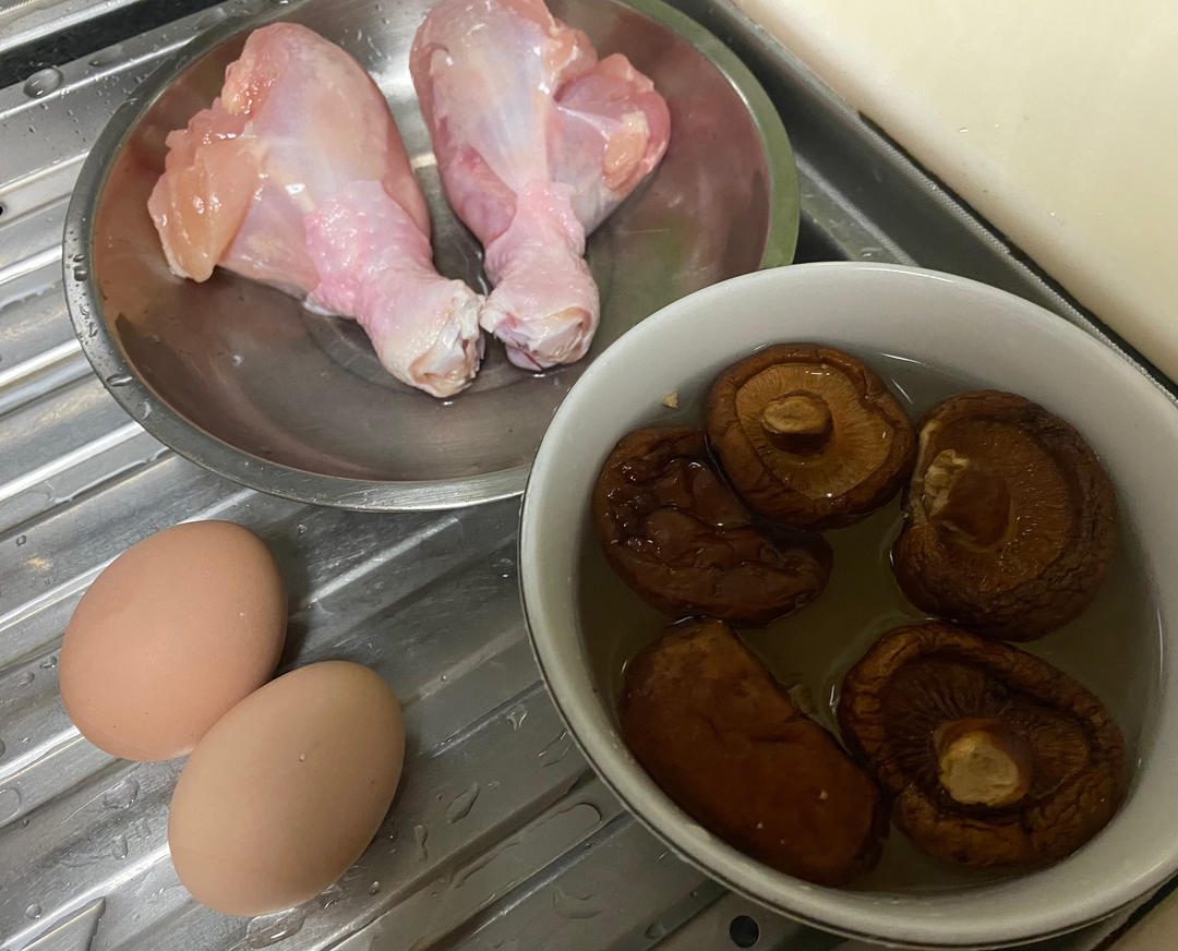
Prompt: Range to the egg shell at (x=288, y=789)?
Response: about 212 mm

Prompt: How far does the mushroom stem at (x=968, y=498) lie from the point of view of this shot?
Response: about 187 mm

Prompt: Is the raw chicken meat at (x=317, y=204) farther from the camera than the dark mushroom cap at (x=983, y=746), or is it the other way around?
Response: the raw chicken meat

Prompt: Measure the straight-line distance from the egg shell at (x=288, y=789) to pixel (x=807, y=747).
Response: about 107 mm

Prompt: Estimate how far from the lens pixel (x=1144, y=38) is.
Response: about 238 mm

